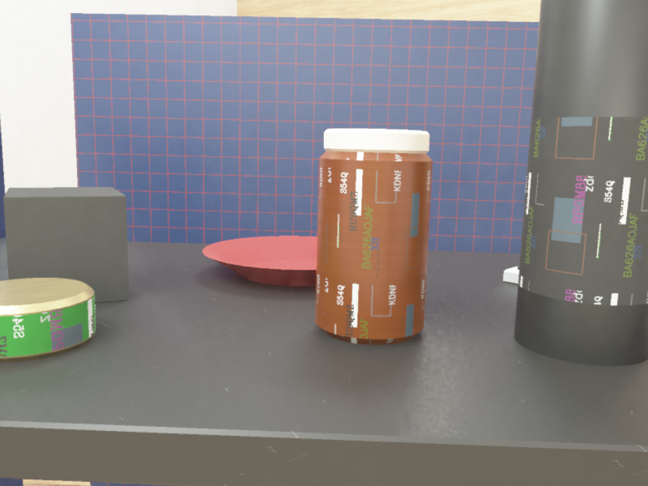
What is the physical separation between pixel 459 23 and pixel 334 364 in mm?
814

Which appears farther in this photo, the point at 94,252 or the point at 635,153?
the point at 94,252

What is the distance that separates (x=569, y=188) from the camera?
366 mm

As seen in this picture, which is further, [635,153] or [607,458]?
[635,153]

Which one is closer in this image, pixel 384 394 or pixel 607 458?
pixel 607 458

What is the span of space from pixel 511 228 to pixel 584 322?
0.710 meters

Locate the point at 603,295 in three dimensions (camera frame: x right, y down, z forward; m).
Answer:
(0.175, 0.033, 0.365)

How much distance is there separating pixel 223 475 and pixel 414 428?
9.4cm

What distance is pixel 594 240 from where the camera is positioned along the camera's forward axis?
362 millimetres

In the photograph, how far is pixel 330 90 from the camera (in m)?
1.027

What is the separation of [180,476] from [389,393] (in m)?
0.117

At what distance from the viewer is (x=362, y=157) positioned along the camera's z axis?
37.9cm

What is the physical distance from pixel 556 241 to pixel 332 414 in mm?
187

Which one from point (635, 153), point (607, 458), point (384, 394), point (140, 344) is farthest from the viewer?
point (140, 344)

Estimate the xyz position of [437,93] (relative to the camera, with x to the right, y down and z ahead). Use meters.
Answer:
(0.199, -0.261, 1.022)

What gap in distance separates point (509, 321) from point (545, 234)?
10.9 centimetres

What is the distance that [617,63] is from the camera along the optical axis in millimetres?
344

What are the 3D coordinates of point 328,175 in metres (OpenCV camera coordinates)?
(0.003, -0.046, 0.395)

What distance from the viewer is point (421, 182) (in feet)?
1.280

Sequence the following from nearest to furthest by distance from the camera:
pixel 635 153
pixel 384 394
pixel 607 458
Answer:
pixel 607 458 → pixel 384 394 → pixel 635 153

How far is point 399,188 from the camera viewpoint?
0.381 m

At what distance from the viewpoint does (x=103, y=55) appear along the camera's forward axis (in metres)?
1.030

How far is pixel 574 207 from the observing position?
36.5cm
